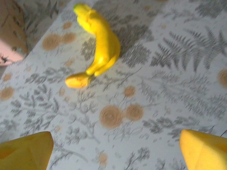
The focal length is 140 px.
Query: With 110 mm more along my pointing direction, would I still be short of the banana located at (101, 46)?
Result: Yes
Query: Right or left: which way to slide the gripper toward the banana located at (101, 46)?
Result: Left
